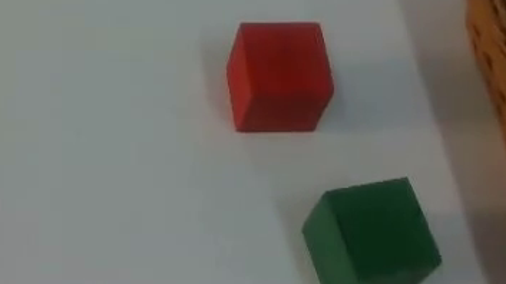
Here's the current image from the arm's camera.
To grasp the red cube @ (281, 76), the gripper must open about 6.4 centimetres.
The green cube @ (373, 241) lies at a distance from the red cube @ (281, 76) of about 10.6 centimetres.
The estimated depth of the green cube @ (373, 241) from the camera is 45.7 centimetres.
The camera's distance to the red cube @ (281, 76) comes out to 50.3 centimetres.
